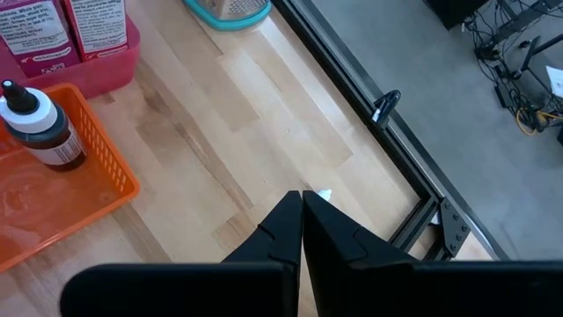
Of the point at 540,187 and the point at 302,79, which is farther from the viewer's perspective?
the point at 540,187

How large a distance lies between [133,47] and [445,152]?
6.483 feet

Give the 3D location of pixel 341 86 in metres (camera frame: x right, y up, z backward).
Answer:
(0.092, 0.105, -0.427)

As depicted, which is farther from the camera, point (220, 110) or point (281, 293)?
point (220, 110)

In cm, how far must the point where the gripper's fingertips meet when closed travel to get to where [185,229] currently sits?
21.4

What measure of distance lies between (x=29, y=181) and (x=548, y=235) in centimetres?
271.8

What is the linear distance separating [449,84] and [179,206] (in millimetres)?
2323

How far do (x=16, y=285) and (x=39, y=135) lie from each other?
13.0 centimetres

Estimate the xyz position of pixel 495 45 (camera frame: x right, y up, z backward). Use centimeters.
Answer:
(177.5, 91.8, -233.0)

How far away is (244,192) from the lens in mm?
324

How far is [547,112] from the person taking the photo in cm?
232.4

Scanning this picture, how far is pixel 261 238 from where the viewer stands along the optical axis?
0.225 feet

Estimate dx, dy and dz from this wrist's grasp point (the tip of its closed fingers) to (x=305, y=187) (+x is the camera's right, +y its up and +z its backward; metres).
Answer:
(0.021, -0.020, -0.247)

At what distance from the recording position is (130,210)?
10.80 inches

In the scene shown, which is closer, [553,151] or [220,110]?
[220,110]

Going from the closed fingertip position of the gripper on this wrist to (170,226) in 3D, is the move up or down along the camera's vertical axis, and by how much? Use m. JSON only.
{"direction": "down", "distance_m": 0.050}

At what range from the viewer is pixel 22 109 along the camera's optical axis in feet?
0.586

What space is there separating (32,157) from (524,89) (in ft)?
10.348

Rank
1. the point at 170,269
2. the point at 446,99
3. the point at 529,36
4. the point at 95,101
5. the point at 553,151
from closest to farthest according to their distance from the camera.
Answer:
the point at 170,269, the point at 95,101, the point at 446,99, the point at 553,151, the point at 529,36

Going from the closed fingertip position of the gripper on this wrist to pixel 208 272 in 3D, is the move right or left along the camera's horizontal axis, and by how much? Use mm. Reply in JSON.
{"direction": "left", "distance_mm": 19}

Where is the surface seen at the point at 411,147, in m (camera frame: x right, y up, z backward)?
(0.199, 0.015, -0.432)

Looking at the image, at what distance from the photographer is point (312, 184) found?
36.2 centimetres

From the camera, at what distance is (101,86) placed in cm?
28.4

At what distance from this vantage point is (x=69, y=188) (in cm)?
25.9

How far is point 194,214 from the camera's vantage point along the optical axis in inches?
11.65

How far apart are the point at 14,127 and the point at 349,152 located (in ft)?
1.135

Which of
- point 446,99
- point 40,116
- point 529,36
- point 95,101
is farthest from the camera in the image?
point 529,36
